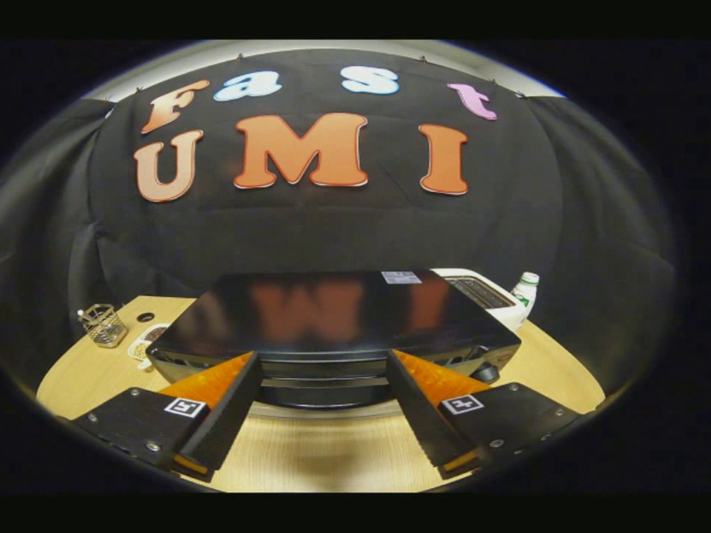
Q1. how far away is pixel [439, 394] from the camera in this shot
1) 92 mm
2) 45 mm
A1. 1

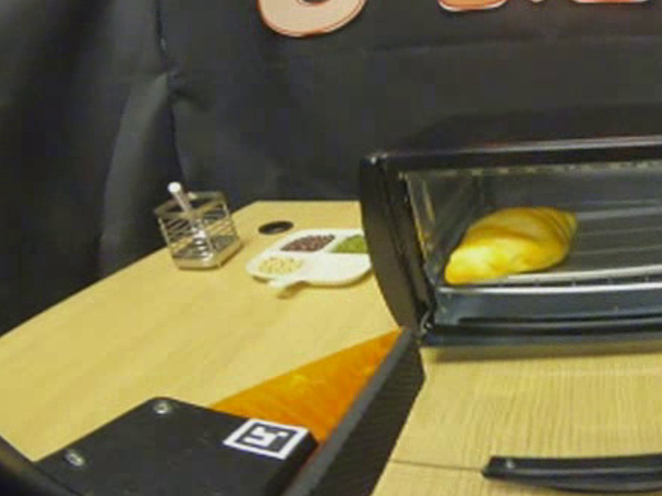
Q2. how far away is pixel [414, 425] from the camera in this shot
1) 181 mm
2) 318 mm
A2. 2

